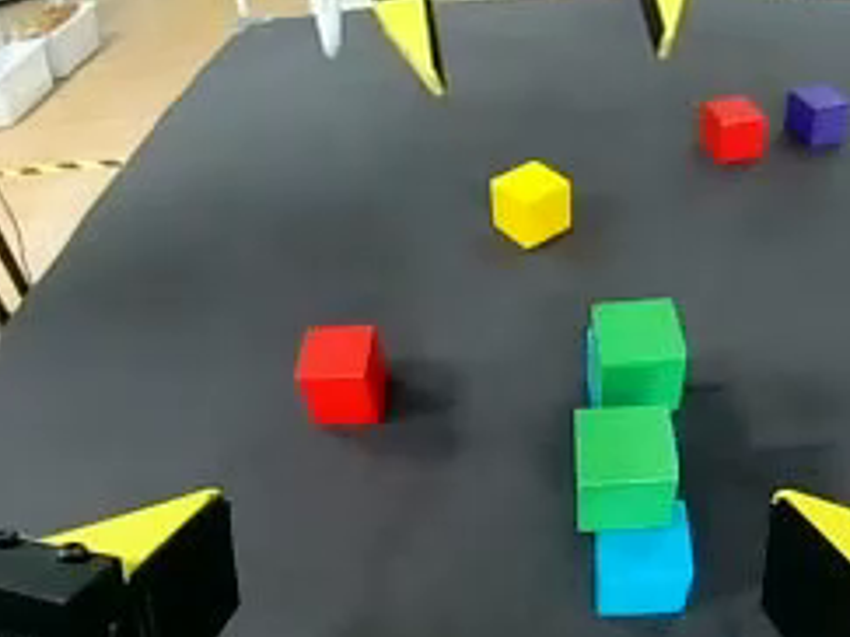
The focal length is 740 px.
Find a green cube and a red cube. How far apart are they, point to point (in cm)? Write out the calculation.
Green cube: at (624, 446), depth ≈ 21.8 cm
Red cube: at (344, 365), depth ≈ 29.0 cm
Offset across the image ≈ 10.4 cm
Depth offset = 29.0 - 21.8 = 7.2 cm
Straight-line distance = sqrt(offset across the image^2 + depth offset^2) = sqrt(10.4^2 + 7.2^2) = 12.6 cm
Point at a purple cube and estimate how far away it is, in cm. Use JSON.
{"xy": [820, 113], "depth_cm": 44.0}
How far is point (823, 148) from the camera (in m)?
0.454
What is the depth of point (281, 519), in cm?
26.6
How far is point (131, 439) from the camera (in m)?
0.298
